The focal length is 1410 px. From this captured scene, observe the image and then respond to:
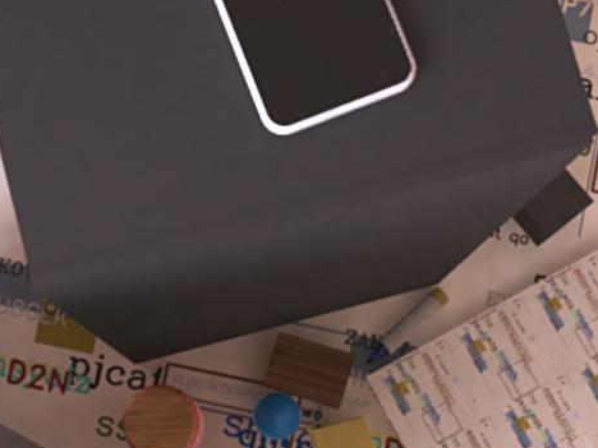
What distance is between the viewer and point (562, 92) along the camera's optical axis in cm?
66.5

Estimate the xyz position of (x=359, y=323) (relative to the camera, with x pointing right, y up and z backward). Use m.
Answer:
(0.052, -0.085, -1.205)

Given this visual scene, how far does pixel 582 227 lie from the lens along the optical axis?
1225 millimetres

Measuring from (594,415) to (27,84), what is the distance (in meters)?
0.682

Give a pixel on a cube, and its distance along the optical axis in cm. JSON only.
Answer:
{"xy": [552, 208], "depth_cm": 117.6}

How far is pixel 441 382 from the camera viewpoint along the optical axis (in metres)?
1.183

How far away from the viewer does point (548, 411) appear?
3.877 ft

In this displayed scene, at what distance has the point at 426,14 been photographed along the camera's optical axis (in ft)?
2.195

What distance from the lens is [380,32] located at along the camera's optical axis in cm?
65.8

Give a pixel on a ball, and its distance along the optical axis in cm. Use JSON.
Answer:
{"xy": [276, 415], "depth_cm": 115.1}

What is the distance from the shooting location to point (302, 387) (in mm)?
1162

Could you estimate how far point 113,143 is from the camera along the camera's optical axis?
0.654m

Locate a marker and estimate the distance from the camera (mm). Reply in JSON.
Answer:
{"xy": [409, 324], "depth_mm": 1190}

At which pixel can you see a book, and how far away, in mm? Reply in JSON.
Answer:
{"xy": [539, 396], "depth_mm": 1183}

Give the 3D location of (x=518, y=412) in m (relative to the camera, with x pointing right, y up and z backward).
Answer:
(0.183, -0.158, -1.181)
